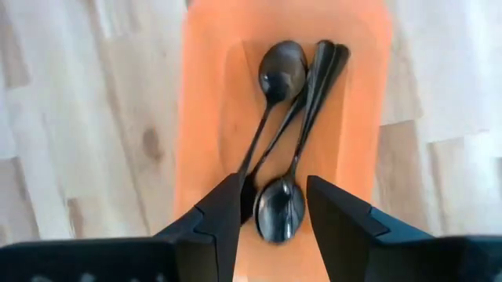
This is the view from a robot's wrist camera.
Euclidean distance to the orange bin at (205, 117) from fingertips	0.143 m
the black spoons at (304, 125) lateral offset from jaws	0.031 m to the right
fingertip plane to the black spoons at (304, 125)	0.115 m
